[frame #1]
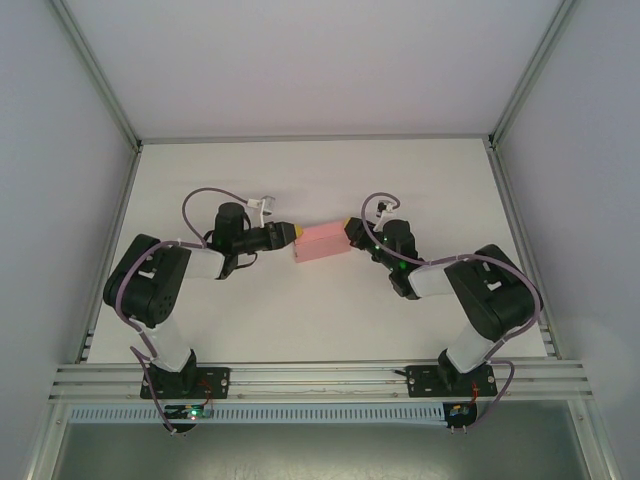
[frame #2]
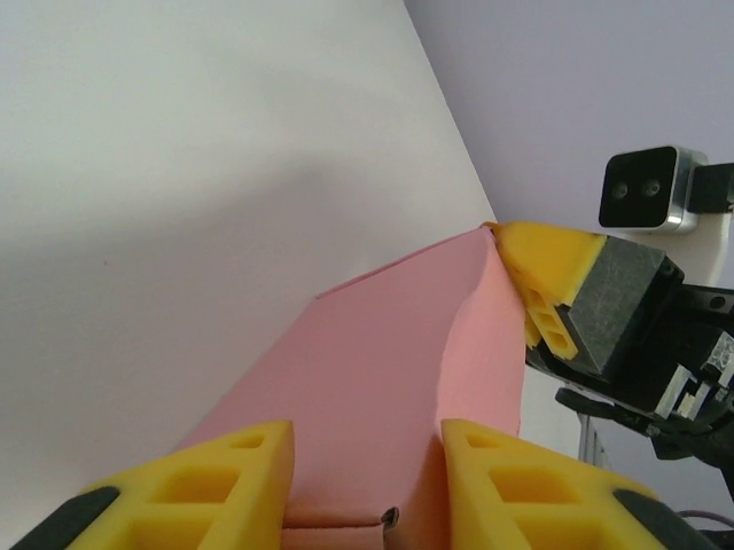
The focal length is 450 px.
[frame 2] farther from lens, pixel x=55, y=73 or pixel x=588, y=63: pixel x=588, y=63
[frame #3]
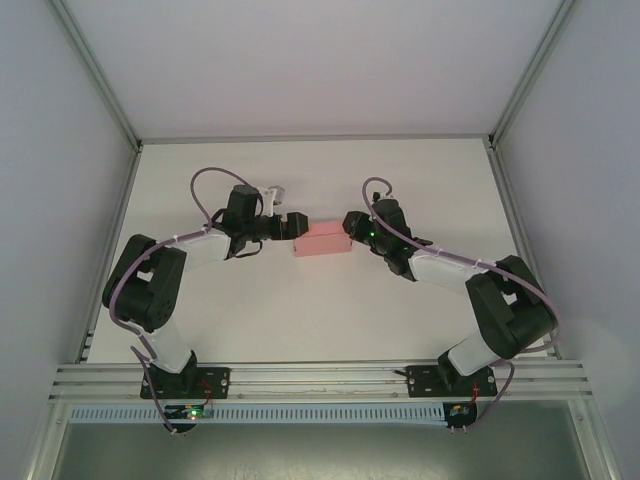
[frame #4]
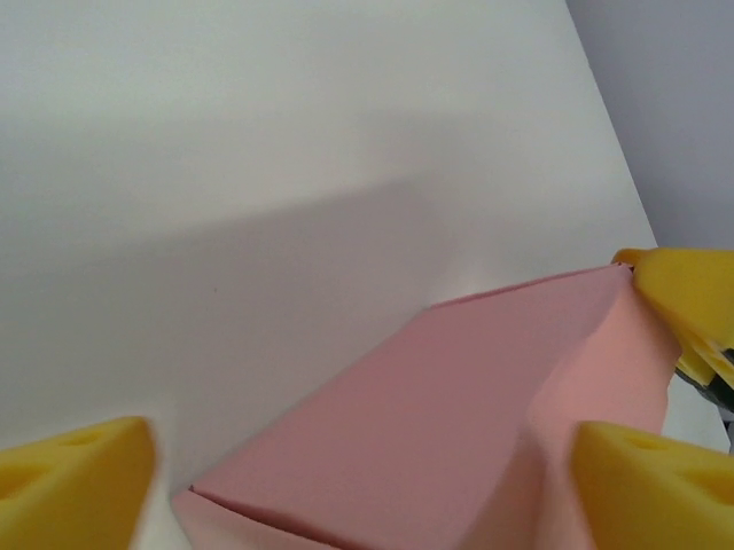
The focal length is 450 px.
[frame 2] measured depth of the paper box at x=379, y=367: 5.1 inches
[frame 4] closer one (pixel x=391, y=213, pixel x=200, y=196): pixel x=200, y=196
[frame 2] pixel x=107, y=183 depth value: 6.6 inches
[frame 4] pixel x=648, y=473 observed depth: 2.8 inches
